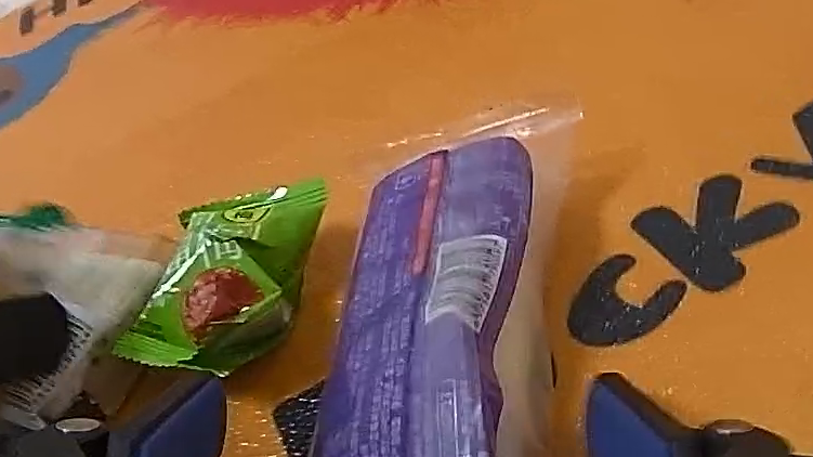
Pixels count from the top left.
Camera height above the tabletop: 15.4cm
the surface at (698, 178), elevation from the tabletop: 0.0cm
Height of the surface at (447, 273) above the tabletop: 4.3cm
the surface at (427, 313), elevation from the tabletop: 4.4cm
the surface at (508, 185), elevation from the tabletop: 4.2cm
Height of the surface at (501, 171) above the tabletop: 4.2cm
